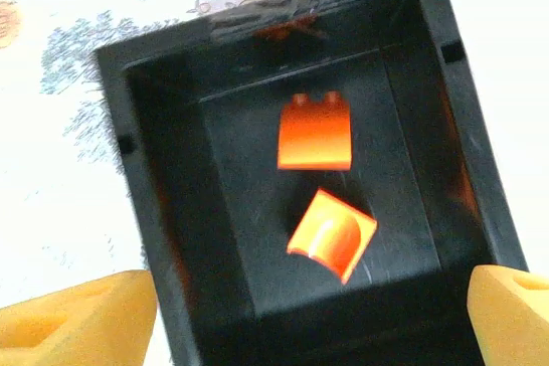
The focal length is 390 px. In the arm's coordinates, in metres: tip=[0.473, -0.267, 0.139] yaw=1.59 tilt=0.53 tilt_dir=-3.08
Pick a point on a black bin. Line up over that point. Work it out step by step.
Black bin: pixel (165, 202)
Where the gripper would land: (315, 230)
Offset right in the picture ≈ -0.052 m
Offset up in the picture ≈ 0.018 m
Picture right, in the arm's axes = (cos(yaw), sin(yaw)) = (cos(1.59), sin(1.59)) = (-0.019, 1.000)
Picture up, in the arm's axes = (-sin(yaw), cos(yaw)) = (-1.000, -0.019)
Move = offset right * picture right + offset up * picture up = -0.052 * (-0.019, 1.000) + 0.018 * (-1.000, -0.019) = (-0.017, -0.052) m
Target = tip + move = (0.473, -0.267) + (-0.017, -0.052) = (0.456, -0.319) m
Length of the move = sqrt((-0.017)^2 + (-0.052)^2) = 0.055 m
Already lined up (within 0.02 m)? 0.055 >= 0.02, so no
